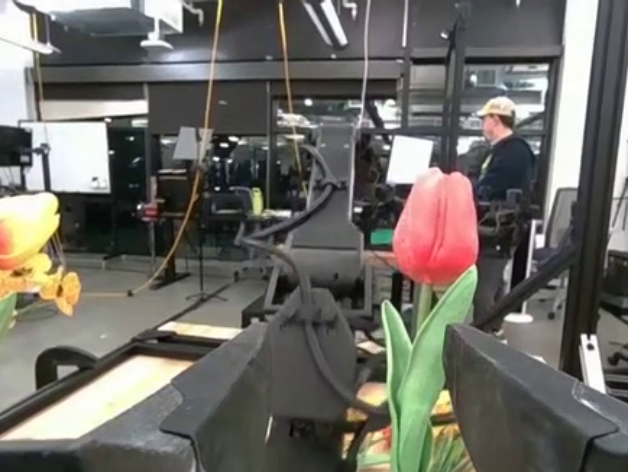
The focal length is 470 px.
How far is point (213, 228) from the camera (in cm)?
464.7
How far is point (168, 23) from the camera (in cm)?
444.7
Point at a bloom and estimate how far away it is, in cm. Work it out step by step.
Position in the image: (10, 223)
Opposite edges: (5, 199), (15, 267)
Apparent span = sqrt((15 - 5)^2 + (267 - 199)^2) = 69 px
Actual span ≈ 3.4 cm
Depth = focal length * actual span / apparent span = 470 * 3.4 / 69 = 23.2 cm
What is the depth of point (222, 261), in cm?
489.5
